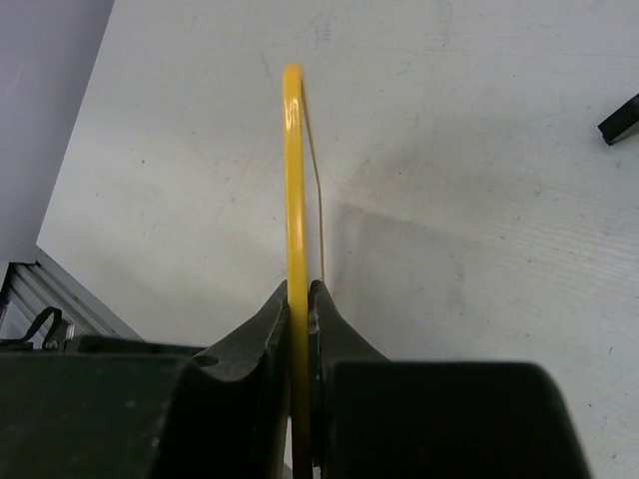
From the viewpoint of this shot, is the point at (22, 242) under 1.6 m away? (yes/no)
yes
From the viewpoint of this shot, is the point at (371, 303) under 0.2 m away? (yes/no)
no
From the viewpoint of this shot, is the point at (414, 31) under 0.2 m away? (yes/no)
no
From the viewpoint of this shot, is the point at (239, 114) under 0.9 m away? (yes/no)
yes
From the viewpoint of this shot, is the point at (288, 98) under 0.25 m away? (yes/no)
yes
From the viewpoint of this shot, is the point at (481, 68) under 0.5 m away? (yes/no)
yes
